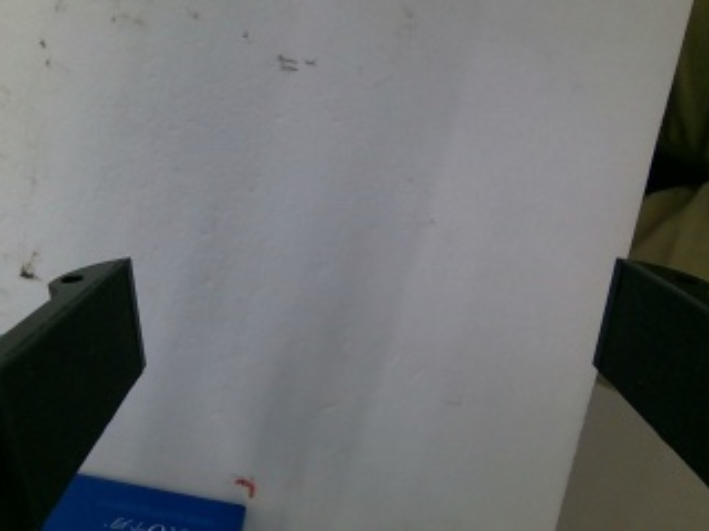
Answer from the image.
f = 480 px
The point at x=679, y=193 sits 40.6cm from the camera.
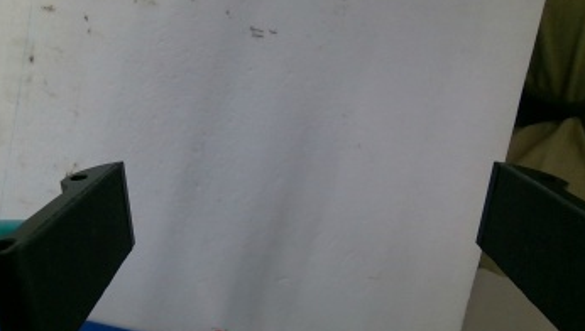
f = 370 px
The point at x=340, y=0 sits 21.9cm from the camera.
